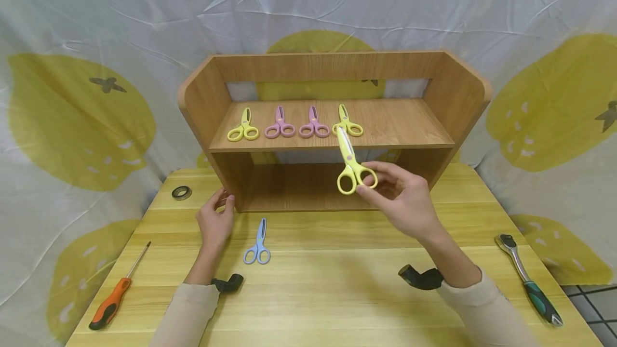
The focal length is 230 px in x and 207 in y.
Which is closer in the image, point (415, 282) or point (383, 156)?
point (415, 282)

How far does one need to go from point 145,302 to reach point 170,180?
1.250ft

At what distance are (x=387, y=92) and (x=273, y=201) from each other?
1.451 ft

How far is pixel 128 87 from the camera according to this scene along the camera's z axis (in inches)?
21.43

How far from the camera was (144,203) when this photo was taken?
0.654 metres

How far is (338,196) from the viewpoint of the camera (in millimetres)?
665

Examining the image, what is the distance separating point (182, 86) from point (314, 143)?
246 millimetres

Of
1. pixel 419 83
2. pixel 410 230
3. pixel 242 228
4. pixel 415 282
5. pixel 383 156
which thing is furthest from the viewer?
pixel 383 156

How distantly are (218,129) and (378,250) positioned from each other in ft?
1.597

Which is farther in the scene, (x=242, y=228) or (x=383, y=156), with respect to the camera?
(x=383, y=156)

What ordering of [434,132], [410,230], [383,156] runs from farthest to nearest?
[383,156], [434,132], [410,230]

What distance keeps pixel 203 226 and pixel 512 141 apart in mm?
834

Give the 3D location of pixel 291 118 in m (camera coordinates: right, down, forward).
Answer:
(-0.052, -0.136, 0.506)

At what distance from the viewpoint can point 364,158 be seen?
74.1 centimetres

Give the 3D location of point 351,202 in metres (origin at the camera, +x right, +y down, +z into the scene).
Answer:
(0.103, 0.090, 0.648)

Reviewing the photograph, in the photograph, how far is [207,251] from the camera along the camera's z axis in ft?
1.512

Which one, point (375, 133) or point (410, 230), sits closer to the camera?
point (410, 230)

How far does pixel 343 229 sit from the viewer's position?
60.2 centimetres

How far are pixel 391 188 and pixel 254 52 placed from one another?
42.6cm

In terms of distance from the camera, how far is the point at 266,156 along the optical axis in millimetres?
745

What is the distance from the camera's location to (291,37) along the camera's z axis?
46.4 centimetres

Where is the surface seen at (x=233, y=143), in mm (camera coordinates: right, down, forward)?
(-160, -66, 446)

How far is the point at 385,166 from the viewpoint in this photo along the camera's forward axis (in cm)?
34.7
